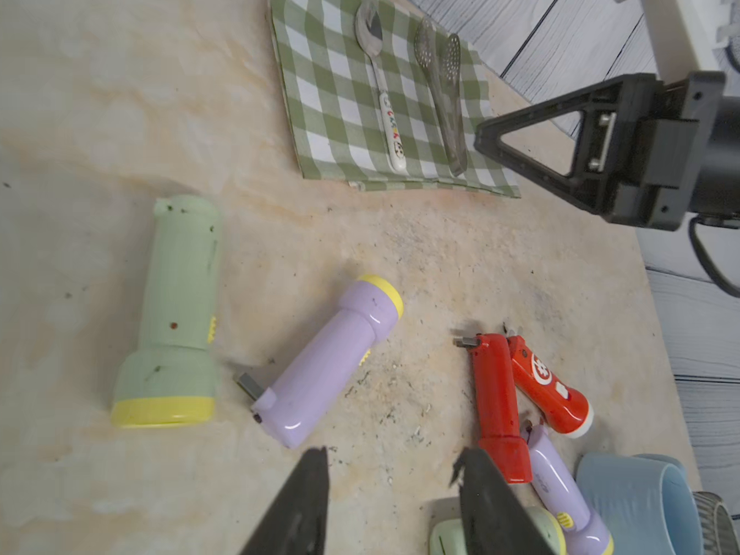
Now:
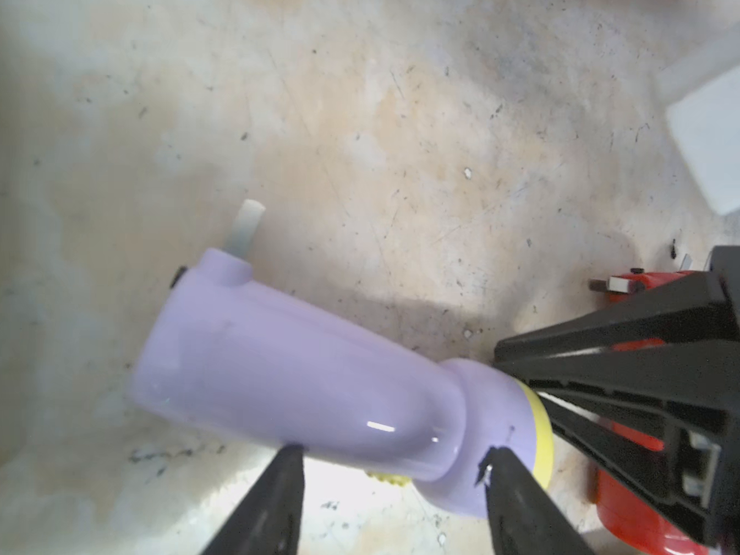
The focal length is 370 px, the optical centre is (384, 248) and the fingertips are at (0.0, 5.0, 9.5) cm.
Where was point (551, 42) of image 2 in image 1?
[422, 229]
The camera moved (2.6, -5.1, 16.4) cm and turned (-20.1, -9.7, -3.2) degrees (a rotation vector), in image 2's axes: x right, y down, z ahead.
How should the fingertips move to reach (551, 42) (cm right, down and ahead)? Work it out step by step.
In image 1: (422, 229)
Lens distortion: small
Corrected for the turn = (422, 229) rotated by (20.1, 9.7, 3.2) degrees = (499, 92)
Shift in x = 499 - 551 = -52 px
Pixels from centre = 499 - 384 = 115 px
Depth = (focal length · move right - pixels from centre · move ahead) / shift = (370 · 2.6 - 115 · 16.4) / (-52) = (962 - 1886) / (-52) = -924 / (-52) = 17.8 cm
Right of the camera ≈ 8.0 cm
Down from the camera ≈ -9.3 cm
Offset = (right, down, depth) - fingertips = (8.0, -9.3, 17.8) - (0.0, 5.0, 9.5) = (8.0, -14.3, 8.3) cm
If I closed now, would that point be between the fingertips? no
